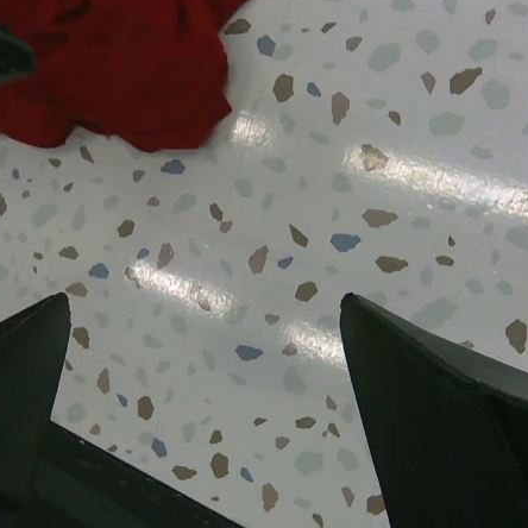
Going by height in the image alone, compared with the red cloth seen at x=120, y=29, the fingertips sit lower.
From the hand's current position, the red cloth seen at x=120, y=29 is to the left.
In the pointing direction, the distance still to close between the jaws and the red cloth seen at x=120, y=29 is 8.2 inches.
